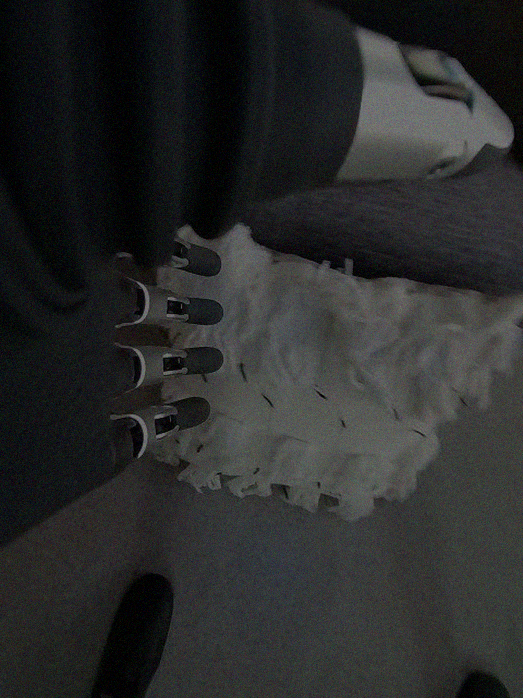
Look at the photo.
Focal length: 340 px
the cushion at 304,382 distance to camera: 30.9 cm
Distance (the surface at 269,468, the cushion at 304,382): 14.5 cm
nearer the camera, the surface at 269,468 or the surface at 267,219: The surface at 267,219
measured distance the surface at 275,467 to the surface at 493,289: 29.8 cm
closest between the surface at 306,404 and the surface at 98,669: The surface at 306,404
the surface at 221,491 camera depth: 49.3 cm
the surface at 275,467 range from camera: 39.1 cm
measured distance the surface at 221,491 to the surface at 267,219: 38.1 cm
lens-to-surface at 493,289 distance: 34.7 cm
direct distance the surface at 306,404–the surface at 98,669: 38.6 cm
